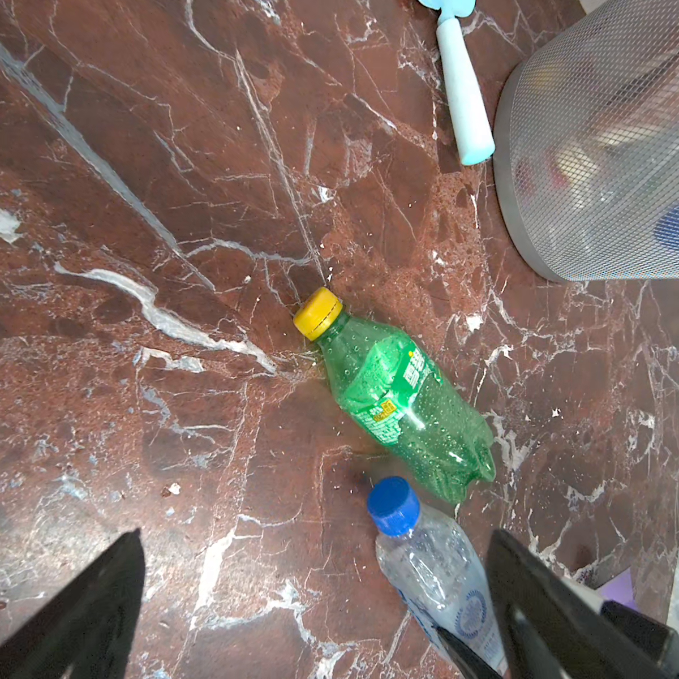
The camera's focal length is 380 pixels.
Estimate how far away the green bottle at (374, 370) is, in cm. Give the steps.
Physical size ≈ 15.4 cm
Opposite edges: (308, 300), (477, 479)
Size in the image = √((477 − 308)² + (479 − 300)²) = 246 px
Depth = focal length × physical size ÷ size in the image = 380 × 15.4 ÷ 246 = 23.8 cm
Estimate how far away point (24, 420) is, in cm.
17.9
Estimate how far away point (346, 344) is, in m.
0.229
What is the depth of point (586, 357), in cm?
43.1
